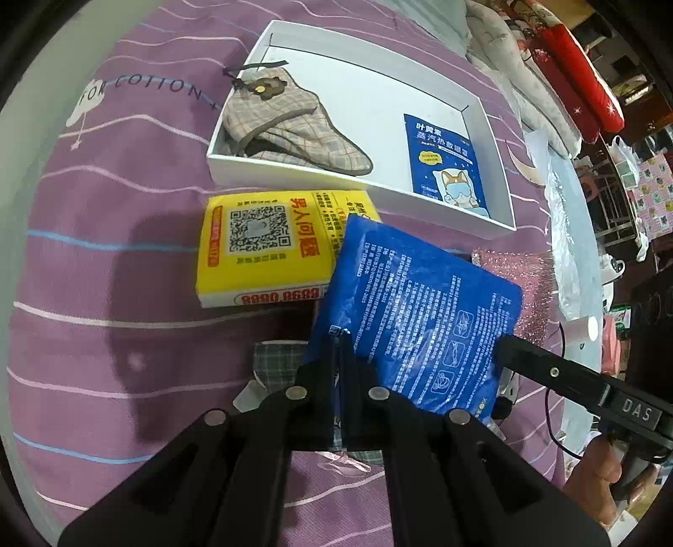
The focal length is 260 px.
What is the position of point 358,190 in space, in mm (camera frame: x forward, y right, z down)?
(156, 16, -55)

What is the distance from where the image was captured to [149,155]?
119mm

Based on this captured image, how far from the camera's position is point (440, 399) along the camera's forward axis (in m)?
0.117

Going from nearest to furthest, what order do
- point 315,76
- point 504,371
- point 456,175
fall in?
point 504,371
point 315,76
point 456,175

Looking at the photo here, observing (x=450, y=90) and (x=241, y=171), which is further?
(x=450, y=90)

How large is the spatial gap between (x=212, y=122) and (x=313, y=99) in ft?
0.252

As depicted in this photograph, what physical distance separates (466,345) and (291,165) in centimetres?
14.0

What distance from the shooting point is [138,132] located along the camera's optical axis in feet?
0.358

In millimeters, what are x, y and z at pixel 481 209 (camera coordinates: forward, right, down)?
(227, 152, -70)

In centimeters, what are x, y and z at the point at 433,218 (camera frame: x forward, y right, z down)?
(18.9, 7.8, -4.7)

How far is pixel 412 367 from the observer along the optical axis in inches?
4.58

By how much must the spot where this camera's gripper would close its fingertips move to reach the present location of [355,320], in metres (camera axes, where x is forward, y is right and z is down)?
(-0.016, 0.010, -0.016)

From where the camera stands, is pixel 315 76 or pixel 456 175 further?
pixel 456 175

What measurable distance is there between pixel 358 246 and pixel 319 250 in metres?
0.018

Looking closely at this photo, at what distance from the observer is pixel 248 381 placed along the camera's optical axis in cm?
12.8

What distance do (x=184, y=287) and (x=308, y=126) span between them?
0.390 feet

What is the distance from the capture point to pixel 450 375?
118mm

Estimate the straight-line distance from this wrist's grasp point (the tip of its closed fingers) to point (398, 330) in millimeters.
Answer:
35

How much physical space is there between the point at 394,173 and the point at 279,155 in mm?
106

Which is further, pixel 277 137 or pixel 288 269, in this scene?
pixel 277 137

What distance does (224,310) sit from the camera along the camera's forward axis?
0.133m

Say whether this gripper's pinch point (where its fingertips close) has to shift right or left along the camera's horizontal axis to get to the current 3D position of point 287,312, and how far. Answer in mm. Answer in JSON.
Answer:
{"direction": "left", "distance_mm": 27}

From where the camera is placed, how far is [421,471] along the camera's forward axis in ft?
0.149

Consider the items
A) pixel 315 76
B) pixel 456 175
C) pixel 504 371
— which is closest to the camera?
pixel 504 371

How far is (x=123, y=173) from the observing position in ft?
0.354

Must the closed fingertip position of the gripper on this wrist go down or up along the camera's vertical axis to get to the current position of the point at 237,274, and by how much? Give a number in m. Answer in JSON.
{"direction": "up", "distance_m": 0.036}

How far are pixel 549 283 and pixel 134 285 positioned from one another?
0.945 ft
